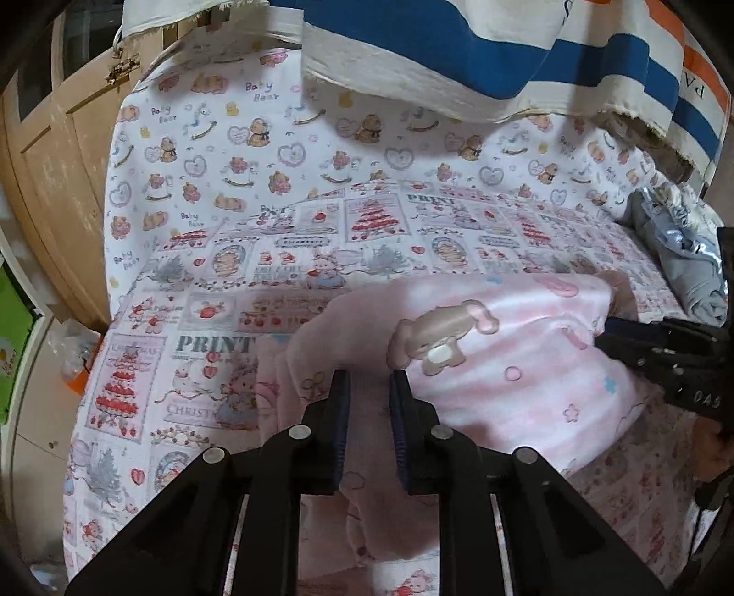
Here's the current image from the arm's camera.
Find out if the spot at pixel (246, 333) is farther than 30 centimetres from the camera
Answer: no
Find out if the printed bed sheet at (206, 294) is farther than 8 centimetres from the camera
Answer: yes
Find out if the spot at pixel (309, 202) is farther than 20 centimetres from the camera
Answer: yes
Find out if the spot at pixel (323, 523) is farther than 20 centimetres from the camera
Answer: no
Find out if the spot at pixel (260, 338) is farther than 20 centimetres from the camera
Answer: no
